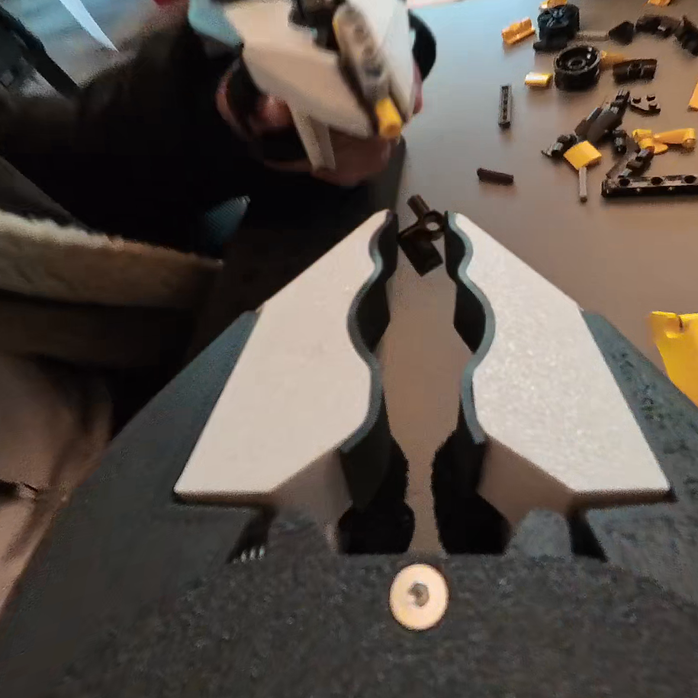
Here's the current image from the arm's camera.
For this image, is the camera closer to the spot at pixel (588, 415) or not, when compared with the spot at pixel (58, 259)? Write 1 for yes and 0 for no.
Answer: 1
For this image, is the camera closer to the spot at pixel (305, 392) or not, when compared with the spot at pixel (444, 116)? Write 1 for yes and 0 for no.
Answer: 1
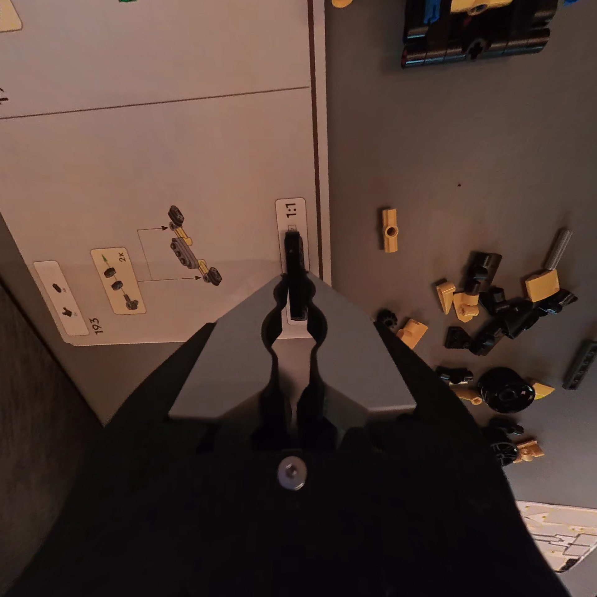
For this image, is the camera closer to the spot at pixel (159, 289) or not, when compared with the spot at pixel (312, 408)? Write 1 for yes and 0 for no.
Answer: 1
For this image, is the camera closer to the spot at pixel (402, 149) or not, when compared with the spot at pixel (183, 271)? Write 1 for yes and 0 for no.
Answer: 1
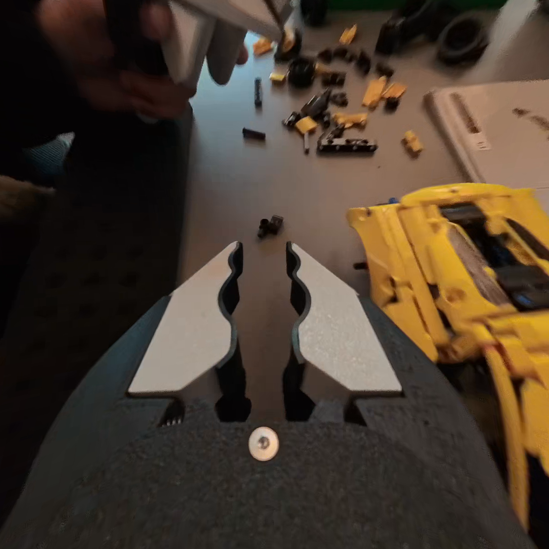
For this image, is the camera closer to the spot at pixel (352, 362) or not, when compared with the spot at pixel (82, 36)? Write 1 for yes and 0 for no.
Answer: 1
For this image, is the camera closer to the spot at pixel (534, 499) or not, when compared with the spot at pixel (101, 226)? Write 1 for yes and 0 for no.
Answer: 1
